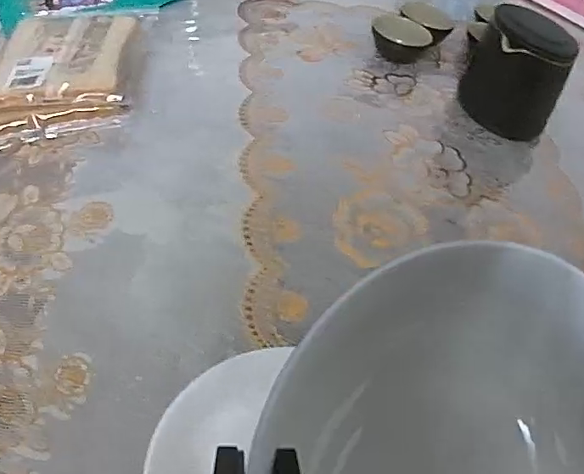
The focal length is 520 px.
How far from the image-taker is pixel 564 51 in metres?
0.380

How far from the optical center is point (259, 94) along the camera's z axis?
44.0 centimetres

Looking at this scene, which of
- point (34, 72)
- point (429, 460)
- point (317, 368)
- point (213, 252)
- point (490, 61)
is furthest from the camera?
point (490, 61)

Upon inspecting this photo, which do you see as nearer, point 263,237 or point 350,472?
point 350,472

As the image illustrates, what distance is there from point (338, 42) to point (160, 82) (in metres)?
0.187

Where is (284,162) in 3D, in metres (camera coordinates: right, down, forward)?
(-0.005, -0.057, 0.393)

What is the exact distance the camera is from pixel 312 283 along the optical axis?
1.086 feet

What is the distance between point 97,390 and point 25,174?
0.623 feet

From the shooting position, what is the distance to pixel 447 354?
14.1 centimetres

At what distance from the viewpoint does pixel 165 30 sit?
0.494m

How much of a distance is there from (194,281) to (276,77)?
0.744 ft

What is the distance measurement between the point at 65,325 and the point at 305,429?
0.734 ft

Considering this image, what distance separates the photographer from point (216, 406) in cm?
22.4

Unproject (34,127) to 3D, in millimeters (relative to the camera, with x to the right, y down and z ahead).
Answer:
(-203, -95, 377)

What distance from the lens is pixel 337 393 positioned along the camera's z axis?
0.128 m

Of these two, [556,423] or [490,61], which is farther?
[490,61]

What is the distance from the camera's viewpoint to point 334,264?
0.343 metres

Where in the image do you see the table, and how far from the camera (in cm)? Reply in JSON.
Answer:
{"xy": [153, 192], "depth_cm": 36.1}
